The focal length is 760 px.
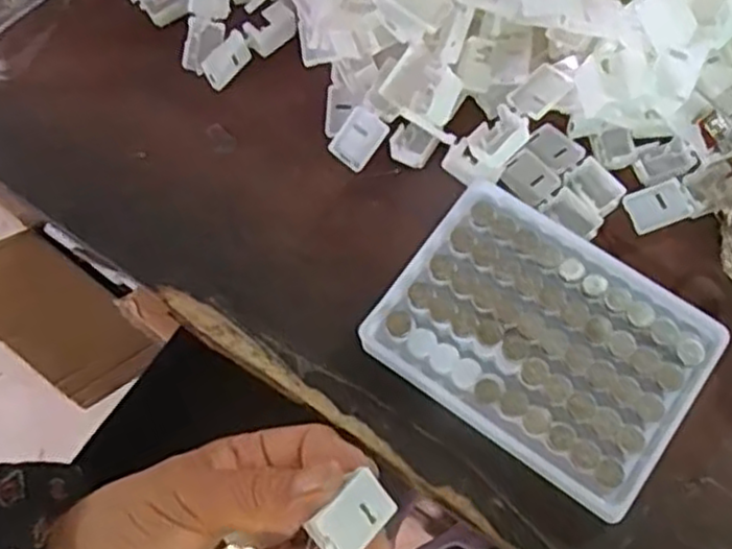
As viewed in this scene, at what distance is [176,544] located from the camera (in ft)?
0.844

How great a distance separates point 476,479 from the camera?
0.319m

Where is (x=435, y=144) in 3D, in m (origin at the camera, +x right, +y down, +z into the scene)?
(0.034, -0.062, 0.363)

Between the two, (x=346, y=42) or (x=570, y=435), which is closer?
(x=570, y=435)

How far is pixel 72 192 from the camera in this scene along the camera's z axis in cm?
38.5

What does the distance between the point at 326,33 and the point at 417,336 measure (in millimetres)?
154

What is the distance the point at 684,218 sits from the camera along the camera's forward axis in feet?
1.126

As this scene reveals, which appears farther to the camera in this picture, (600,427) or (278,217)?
(278,217)

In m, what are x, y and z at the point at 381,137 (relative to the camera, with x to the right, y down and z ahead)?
(0.008, -0.066, 0.367)

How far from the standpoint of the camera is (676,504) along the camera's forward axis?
0.307 meters

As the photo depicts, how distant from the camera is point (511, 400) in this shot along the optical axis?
1.017 ft

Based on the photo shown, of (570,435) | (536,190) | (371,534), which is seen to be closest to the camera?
(371,534)

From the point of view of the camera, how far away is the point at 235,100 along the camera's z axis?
1.305ft

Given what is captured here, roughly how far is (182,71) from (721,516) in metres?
0.328

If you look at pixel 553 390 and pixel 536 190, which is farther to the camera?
pixel 536 190

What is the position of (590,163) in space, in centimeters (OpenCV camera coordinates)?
(10.8, -5.4, 36.0)

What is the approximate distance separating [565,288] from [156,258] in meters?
0.191

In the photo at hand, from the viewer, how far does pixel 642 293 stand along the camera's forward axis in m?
0.328

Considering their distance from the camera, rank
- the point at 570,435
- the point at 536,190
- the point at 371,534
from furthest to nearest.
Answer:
the point at 536,190 > the point at 570,435 > the point at 371,534

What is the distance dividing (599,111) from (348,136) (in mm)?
119

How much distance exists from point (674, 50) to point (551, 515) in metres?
0.203

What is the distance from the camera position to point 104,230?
0.375 m

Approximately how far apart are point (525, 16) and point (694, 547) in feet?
0.778
